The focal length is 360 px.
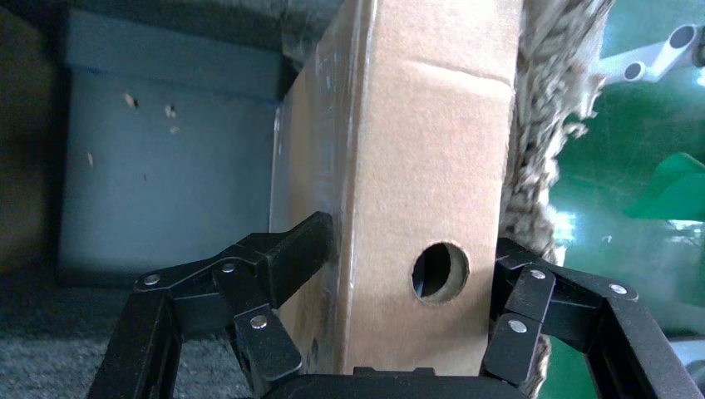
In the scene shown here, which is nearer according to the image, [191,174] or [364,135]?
[364,135]

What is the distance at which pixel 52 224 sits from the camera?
30.7cm

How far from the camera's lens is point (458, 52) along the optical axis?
0.368 feet

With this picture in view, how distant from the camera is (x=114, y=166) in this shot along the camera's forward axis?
317 mm

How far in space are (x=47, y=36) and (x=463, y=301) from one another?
13.79 inches

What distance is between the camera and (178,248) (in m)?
0.340

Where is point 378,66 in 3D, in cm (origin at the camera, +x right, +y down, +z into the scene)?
(0.7, -4.1, 10.7)

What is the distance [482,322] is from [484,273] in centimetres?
1.7

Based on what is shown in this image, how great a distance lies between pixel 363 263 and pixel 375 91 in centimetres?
5.2

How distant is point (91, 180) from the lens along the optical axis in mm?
315

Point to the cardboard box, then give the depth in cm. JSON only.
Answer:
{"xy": [424, 166], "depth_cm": 11.2}

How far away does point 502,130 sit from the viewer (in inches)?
4.62

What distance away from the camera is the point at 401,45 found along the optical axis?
108 mm

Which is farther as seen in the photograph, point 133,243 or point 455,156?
point 133,243

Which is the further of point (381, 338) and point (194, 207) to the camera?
point (194, 207)

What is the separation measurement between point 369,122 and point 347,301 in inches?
2.14

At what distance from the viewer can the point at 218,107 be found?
325 millimetres

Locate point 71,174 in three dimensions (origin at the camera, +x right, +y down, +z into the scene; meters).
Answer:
(-0.245, -0.025, 0.310)
